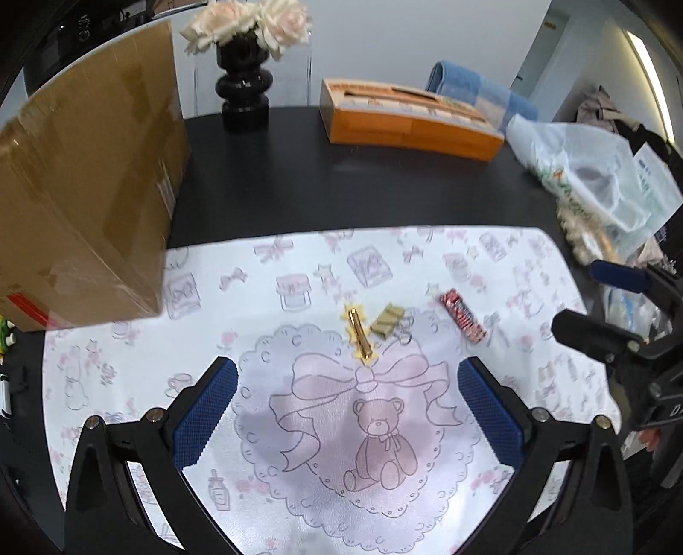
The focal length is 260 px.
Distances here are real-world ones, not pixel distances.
Prompt: how far apart the spot at pixel (462, 295) and the spot at pixel (471, 226)
Response: Around 0.118 m

Prompt: What's the camera depth reading for the spot at pixel (462, 295)?
Response: Around 0.270 m

Prompt: What distance is the spot at pixel (435, 227) from the camera at?
Response: Around 0.312 m

Prompt: Compute the depth of the spot at pixel (172, 300) in camera coordinates.
Response: Around 0.211 m

Prompt: The spot at pixel (229, 362) to the spot at pixel (172, 300), how far?
Response: Around 0.161 m

Prompt: what's the gap in depth from the spot at pixel (229, 362) to the spot at pixel (471, 226)
Response: Around 0.226 m

